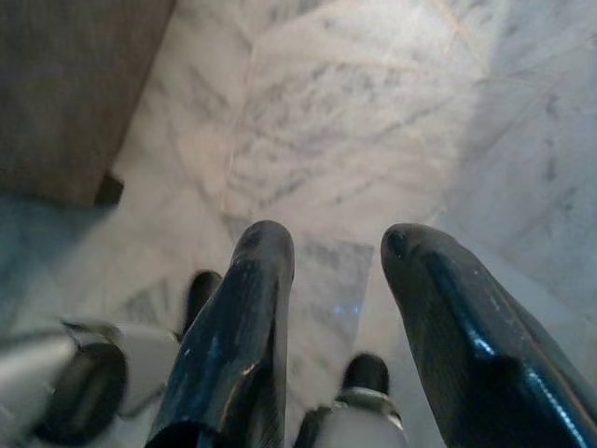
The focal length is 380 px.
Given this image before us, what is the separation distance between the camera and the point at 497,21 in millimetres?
643

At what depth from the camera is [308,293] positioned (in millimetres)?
648

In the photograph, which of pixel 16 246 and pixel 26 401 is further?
pixel 16 246

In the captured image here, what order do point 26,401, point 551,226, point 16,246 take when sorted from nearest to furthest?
point 26,401 → point 551,226 → point 16,246

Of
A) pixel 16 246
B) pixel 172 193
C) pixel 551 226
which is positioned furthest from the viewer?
pixel 16 246

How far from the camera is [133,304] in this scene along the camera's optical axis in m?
0.71

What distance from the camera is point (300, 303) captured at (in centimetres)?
64.9

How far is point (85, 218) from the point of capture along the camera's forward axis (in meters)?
0.78

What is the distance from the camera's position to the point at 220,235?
2.264 ft

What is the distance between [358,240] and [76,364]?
445 mm

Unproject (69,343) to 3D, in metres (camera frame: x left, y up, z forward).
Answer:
(0.203, -0.108, 0.334)

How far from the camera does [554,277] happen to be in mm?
581

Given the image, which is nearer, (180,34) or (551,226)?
(551,226)

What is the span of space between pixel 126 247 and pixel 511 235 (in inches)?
27.25

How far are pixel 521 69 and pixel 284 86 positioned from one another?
411 mm

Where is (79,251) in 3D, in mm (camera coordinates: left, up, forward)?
(452, -61, 778)

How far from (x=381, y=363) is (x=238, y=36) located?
65.6 centimetres

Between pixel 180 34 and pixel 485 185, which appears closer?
pixel 485 185

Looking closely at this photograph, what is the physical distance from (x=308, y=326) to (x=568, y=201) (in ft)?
1.52

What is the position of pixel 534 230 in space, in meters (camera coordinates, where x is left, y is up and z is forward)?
(-0.377, -0.013, 0.596)

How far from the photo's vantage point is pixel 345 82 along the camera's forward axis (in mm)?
683

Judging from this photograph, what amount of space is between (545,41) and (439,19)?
176 millimetres

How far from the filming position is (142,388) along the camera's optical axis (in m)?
0.41
